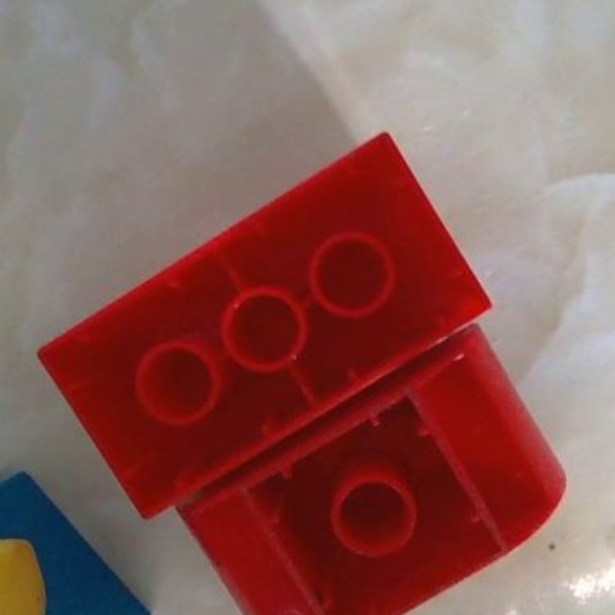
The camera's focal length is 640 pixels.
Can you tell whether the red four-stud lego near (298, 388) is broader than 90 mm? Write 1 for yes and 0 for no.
0

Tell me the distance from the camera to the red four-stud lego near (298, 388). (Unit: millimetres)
102 mm.

